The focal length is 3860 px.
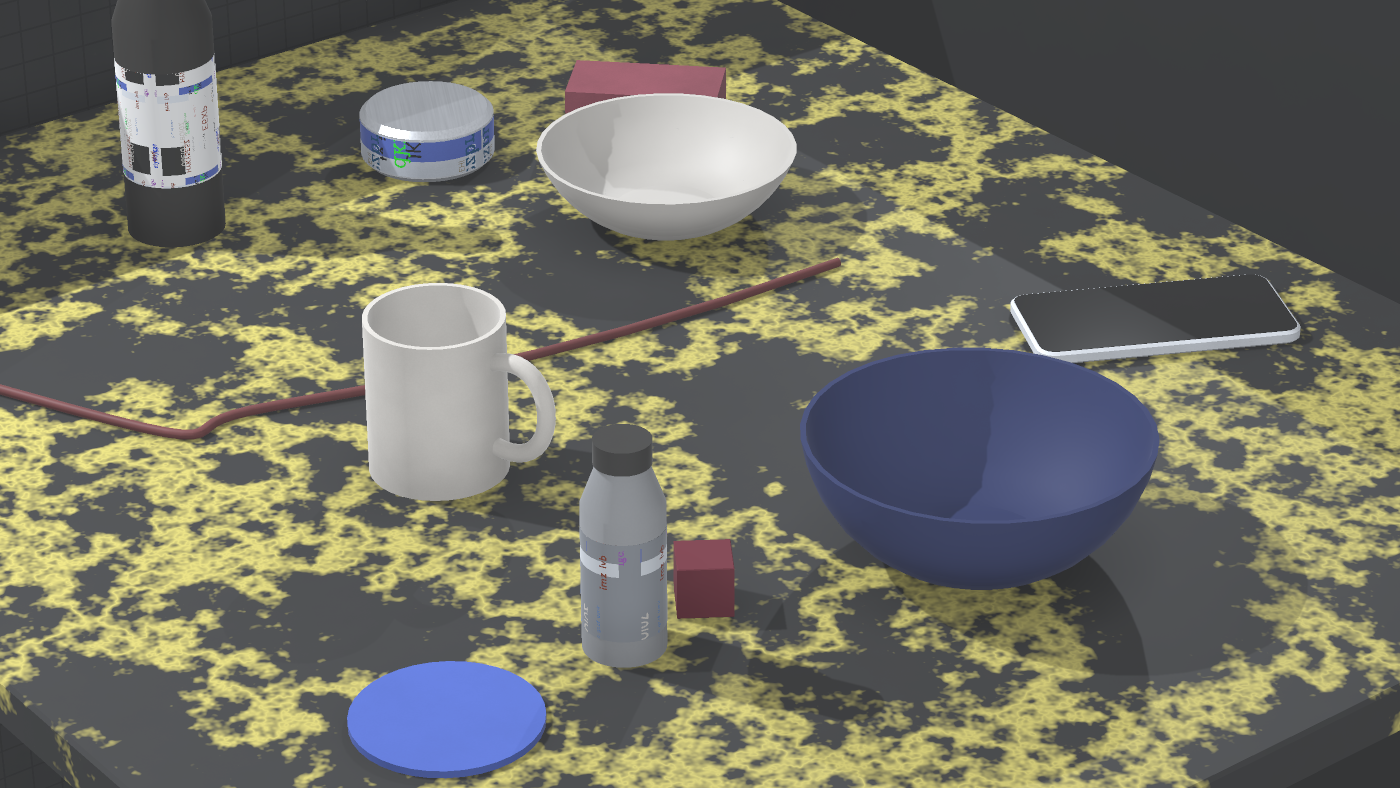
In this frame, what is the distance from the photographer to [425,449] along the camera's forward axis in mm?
2071

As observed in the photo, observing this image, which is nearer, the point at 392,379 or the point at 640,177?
the point at 392,379

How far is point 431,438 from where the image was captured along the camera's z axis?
6.783 ft

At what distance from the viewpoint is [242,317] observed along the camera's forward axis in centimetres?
227.3

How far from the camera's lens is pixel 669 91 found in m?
2.452

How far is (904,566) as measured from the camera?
1.974m

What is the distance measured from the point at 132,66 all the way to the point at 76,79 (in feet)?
0.735

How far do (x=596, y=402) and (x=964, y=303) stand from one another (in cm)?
24.7

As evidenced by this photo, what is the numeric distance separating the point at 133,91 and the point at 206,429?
0.872 feet

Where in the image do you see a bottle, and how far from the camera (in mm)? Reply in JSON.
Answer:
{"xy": [623, 551], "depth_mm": 1908}

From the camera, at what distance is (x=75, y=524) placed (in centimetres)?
206.5

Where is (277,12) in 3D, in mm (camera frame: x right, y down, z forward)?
(-284, -256, 2595)

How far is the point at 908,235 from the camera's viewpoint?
236.7 centimetres

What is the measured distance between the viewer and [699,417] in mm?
2167

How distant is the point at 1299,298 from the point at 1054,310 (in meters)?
0.152

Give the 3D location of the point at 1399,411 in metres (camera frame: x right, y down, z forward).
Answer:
(0.394, 0.010, 2.173)

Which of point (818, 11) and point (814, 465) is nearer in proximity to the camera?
point (814, 465)

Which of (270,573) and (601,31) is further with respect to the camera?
(601,31)

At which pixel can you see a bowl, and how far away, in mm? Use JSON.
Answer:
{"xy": [978, 462], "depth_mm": 2089}
